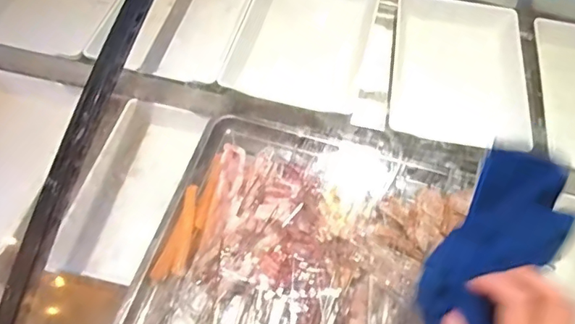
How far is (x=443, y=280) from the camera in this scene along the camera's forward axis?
39.8 cm

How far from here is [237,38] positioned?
0.79 meters

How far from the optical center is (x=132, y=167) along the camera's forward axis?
79.6 centimetres

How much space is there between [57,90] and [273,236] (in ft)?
1.57

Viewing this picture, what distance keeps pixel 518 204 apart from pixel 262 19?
55.7 centimetres

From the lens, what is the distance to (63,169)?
21.65 inches

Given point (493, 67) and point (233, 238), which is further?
point (493, 67)

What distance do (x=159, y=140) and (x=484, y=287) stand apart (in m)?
0.60

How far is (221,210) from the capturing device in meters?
0.68

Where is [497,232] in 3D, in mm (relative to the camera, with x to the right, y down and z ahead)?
(166, 56, 386)

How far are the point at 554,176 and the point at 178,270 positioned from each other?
0.47m

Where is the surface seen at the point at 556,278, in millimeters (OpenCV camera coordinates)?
(393, 170, 708)

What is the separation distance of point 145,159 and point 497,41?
59.7cm

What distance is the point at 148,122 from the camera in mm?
826

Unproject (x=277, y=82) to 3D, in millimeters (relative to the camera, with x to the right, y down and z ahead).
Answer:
(-14, -120, 749)

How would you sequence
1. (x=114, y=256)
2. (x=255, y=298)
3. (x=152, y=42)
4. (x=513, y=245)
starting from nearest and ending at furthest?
(x=513, y=245)
(x=255, y=298)
(x=114, y=256)
(x=152, y=42)

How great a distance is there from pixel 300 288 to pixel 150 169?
1.070ft

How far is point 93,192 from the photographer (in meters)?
0.75

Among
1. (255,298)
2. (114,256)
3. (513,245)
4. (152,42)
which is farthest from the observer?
(152,42)

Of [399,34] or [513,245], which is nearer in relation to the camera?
[513,245]

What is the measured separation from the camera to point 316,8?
82.8 cm

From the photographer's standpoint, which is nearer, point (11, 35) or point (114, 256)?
point (114, 256)

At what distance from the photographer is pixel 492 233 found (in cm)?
38.7
